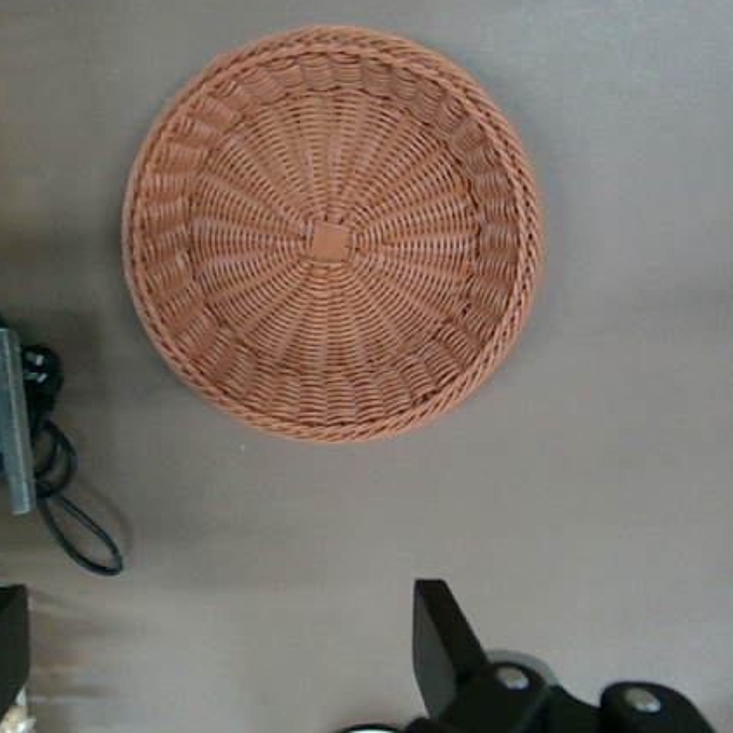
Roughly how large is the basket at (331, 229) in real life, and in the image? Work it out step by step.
Physical size ≈ 28.9 cm
Opposite edges: (123, 233), (541, 233)
Size in the image = 541 − 123 = 418 px
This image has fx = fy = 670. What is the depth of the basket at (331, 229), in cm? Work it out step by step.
Depth = focal length × physical size / size in the image = 670 × 28.9 / 418 = 46.3 cm
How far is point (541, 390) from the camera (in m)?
0.551
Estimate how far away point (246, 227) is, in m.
0.512
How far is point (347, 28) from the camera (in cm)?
42.1
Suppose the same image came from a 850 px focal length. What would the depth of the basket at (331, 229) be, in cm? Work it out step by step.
Depth = focal length × physical size / size in the image = 850 × 28.9 / 418 = 58.8 cm
